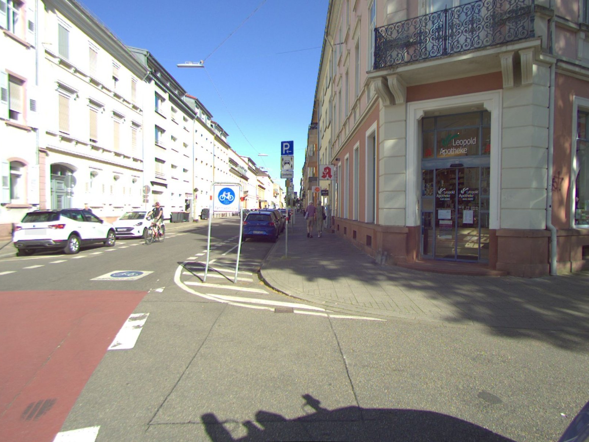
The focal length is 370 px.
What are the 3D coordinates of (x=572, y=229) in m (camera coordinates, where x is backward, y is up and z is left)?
(-7.47, -0.17, -5.88)

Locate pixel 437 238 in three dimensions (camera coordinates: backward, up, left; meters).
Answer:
(-10.39, -0.50, -4.15)

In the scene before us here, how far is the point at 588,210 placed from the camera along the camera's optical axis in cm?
860

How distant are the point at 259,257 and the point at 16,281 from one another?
640 centimetres

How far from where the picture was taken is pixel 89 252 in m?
13.1

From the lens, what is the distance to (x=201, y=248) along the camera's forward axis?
14.5 m

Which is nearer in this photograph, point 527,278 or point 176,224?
point 527,278

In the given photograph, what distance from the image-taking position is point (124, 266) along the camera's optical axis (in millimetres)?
9856

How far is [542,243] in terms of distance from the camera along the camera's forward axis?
7.13 metres

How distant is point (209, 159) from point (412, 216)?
46789 millimetres

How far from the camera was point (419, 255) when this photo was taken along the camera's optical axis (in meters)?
8.80

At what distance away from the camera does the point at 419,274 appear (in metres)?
7.41

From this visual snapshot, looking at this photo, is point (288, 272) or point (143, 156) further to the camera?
point (143, 156)

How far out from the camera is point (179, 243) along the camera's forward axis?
1614 centimetres

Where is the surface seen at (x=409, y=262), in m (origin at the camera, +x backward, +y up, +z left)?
(-8.29, -0.91, -2.66)

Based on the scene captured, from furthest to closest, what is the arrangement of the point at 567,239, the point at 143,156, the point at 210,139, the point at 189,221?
the point at 210,139, the point at 189,221, the point at 143,156, the point at 567,239

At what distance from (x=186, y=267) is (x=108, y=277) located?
1.96 meters

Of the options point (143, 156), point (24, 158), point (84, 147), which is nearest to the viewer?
point (24, 158)

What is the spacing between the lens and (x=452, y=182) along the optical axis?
1555 centimetres

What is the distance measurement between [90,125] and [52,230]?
42.1 ft

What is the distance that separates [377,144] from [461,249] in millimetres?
3830

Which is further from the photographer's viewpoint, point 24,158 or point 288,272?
point 24,158

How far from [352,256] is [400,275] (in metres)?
2.85
